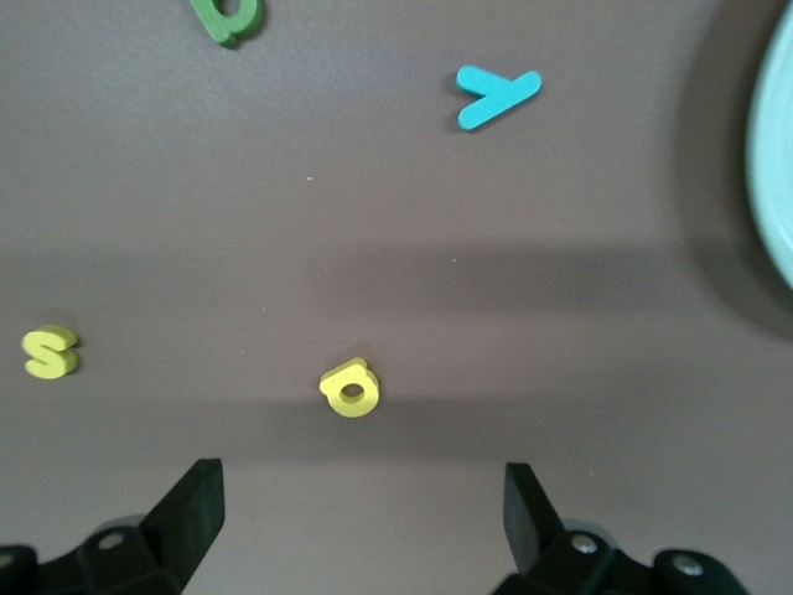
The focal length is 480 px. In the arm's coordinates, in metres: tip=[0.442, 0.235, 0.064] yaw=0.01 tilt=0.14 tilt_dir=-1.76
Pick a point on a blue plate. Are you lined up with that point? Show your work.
Blue plate: pixel (770, 139)
Spot straight below the gripper: (378, 392)
Gap right in the image ~ 0.151 m
Gap up in the image ~ 0.111 m
Image right, in the arm's axes = (cos(yaw), sin(yaw)) = (cos(0.01), sin(0.01)) = (1.000, 0.010)
Image up, in the arm's axes = (-sin(yaw), cos(yaw)) = (-0.010, 1.000)
Move = gap right * image right + gap up * image up = 0.151 * (1.000, 0.010) + 0.111 * (-0.010, 1.000) = (0.150, 0.113) m
Goal = tip + move = (0.442, 0.235) + (0.150, 0.113) = (0.592, 0.348) m
Distance to move = sqrt(0.150**2 + 0.113**2) = 0.188 m
Lined up (within 0.02 m)? 0.188 >= 0.02, so no
